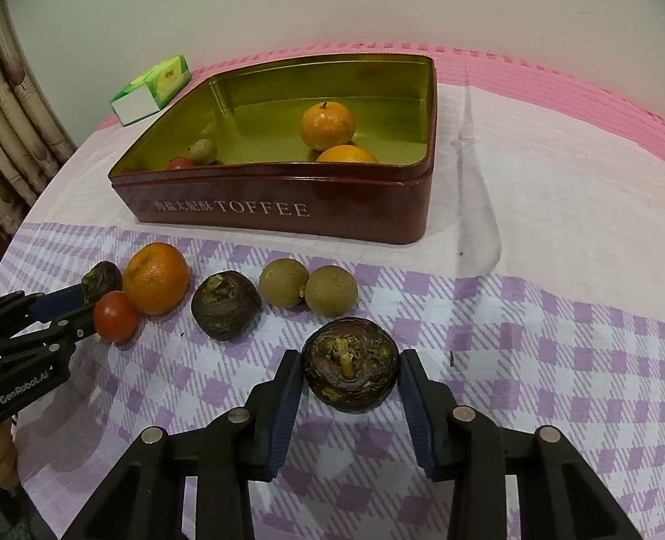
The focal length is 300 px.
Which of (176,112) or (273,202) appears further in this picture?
(176,112)

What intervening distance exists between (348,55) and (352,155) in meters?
0.15

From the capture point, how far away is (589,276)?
125 mm

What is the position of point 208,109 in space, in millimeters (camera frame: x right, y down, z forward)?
(-137, -176, 273)

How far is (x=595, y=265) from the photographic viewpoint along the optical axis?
0.13m

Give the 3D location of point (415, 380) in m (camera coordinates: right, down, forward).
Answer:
(0.028, 0.037, 0.093)

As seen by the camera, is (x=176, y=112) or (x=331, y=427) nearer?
(x=331, y=427)

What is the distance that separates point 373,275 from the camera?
0.15 m

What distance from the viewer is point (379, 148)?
0.21 metres

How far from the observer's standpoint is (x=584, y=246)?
136 mm

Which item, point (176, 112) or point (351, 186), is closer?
point (351, 186)

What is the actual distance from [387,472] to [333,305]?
0.08 meters

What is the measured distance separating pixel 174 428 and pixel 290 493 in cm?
6.8

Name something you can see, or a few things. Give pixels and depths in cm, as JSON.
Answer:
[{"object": "open toffee tin", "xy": [274, 214], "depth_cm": 16.4}]

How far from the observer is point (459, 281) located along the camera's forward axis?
0.459 ft

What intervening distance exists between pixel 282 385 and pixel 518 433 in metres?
0.08

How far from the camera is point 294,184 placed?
0.14 m

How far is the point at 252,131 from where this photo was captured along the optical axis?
256 mm
